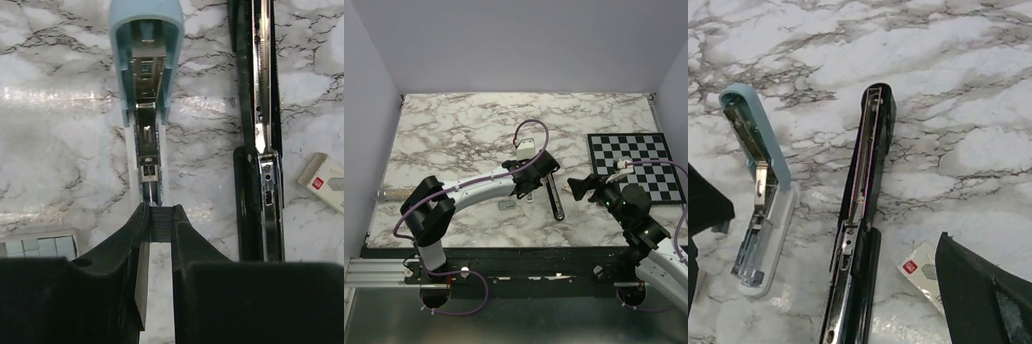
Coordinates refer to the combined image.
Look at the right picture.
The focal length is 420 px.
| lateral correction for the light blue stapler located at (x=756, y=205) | Left. |
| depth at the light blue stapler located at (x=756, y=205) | 364 millimetres. |
